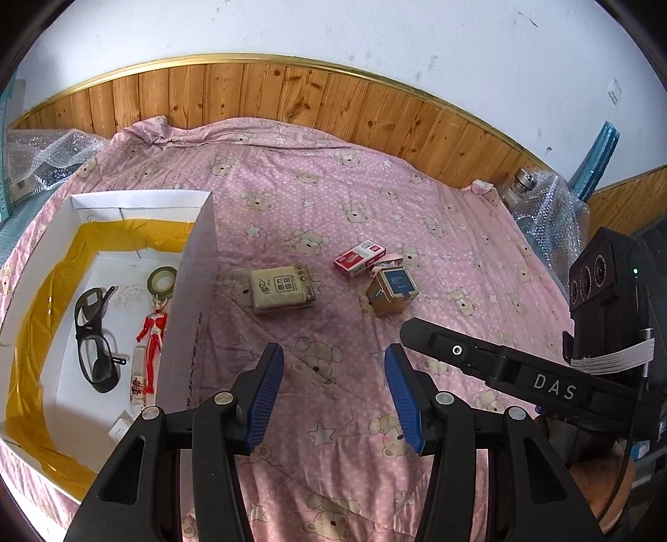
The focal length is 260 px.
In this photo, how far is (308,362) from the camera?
0.284 metres

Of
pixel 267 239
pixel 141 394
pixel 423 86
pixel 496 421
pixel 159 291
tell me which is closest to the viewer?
pixel 496 421

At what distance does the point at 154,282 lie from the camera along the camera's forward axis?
0.920 ft

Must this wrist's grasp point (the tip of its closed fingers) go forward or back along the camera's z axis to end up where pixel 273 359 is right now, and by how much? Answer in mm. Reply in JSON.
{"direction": "back", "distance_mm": 25}

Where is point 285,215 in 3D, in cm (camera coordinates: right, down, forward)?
(-8.1, -11.3, 41.8)

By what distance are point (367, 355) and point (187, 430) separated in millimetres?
261

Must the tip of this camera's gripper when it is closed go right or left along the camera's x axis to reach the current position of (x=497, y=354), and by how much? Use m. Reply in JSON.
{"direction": "right", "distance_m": 0.071}

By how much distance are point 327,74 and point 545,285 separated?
2.404 ft

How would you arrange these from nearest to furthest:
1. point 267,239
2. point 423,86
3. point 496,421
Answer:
point 496,421 → point 267,239 → point 423,86

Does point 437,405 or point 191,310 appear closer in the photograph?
point 437,405

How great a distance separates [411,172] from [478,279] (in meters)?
0.320

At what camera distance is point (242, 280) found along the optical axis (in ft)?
1.063

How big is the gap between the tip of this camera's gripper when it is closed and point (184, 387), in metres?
0.146

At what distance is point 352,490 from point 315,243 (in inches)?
13.44

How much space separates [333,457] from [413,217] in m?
0.461

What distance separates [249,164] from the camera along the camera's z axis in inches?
18.39

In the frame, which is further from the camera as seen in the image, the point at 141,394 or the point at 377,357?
the point at 377,357

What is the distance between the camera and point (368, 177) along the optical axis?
0.548 m

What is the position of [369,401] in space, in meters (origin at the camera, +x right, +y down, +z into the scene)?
(0.041, 0.135, 0.269)

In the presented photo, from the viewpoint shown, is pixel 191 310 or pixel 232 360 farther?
pixel 232 360

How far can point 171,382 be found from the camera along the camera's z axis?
14.8cm

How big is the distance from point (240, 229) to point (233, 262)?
65mm

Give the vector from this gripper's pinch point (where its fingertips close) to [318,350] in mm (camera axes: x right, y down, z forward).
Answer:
(-18, 45, 165)

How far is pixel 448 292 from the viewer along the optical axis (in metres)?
0.408

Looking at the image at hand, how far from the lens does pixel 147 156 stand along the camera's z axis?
1.360ft

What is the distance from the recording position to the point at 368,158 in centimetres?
54.3

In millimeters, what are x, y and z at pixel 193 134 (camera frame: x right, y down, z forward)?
(-323, -342, 454)
